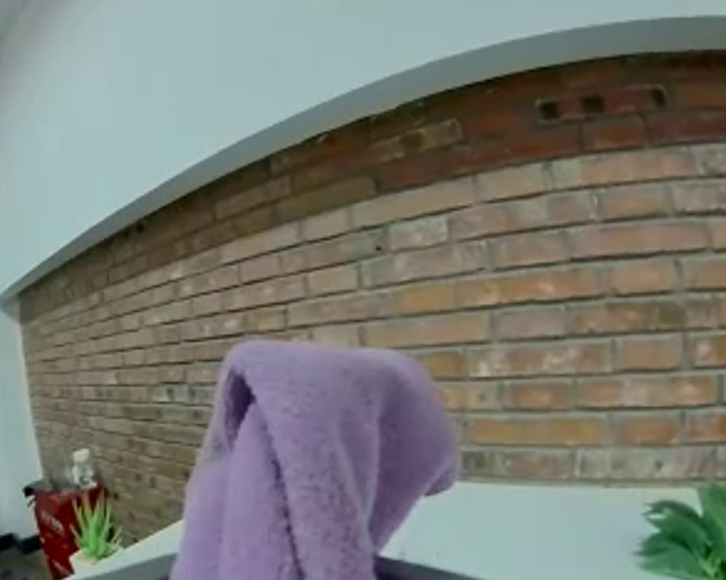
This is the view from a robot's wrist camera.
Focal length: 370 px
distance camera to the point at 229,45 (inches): 28.0
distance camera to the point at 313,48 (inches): 24.9
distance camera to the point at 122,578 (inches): 2.3
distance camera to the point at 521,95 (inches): 24.9
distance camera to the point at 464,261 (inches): 26.0
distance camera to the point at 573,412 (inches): 22.4
